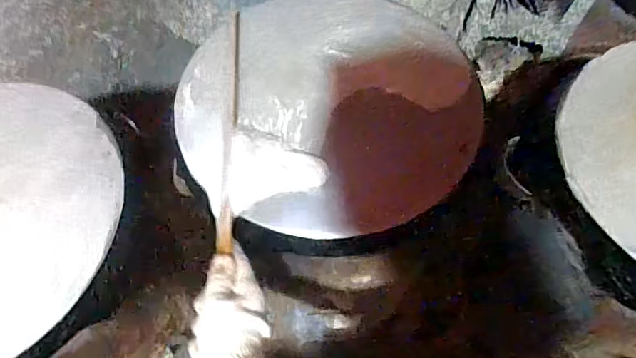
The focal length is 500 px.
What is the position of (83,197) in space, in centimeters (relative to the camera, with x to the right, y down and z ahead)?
(-26.1, 2.0, 54.1)

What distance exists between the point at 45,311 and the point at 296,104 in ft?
1.161

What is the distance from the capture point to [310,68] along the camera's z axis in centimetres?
63.0

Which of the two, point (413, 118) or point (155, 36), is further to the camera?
point (155, 36)

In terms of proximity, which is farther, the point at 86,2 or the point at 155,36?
the point at 155,36

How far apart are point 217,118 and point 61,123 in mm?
191

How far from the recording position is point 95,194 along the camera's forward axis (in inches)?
21.37

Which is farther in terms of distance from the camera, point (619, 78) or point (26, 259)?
point (619, 78)

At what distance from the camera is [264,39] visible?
66.9cm

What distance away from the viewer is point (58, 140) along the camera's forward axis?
57.8 centimetres

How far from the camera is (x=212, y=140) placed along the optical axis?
0.593m

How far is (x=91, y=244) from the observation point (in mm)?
512

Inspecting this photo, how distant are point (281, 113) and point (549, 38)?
0.662m

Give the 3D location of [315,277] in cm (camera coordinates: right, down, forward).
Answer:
(-0.4, 13.3, 67.5)

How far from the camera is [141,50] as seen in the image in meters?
1.300

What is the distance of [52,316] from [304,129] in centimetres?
33.4

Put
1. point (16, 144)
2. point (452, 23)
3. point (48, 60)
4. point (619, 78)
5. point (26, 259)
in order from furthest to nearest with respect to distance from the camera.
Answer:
point (48, 60) > point (452, 23) > point (619, 78) > point (16, 144) > point (26, 259)

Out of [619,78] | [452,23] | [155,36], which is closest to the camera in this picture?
[619,78]

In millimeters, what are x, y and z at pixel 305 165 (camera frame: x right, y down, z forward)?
(-15, -15, 565)

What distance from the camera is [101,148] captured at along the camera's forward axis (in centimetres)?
58.0

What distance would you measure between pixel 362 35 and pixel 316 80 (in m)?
0.097

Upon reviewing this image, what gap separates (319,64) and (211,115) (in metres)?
0.151

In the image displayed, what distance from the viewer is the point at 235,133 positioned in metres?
0.564
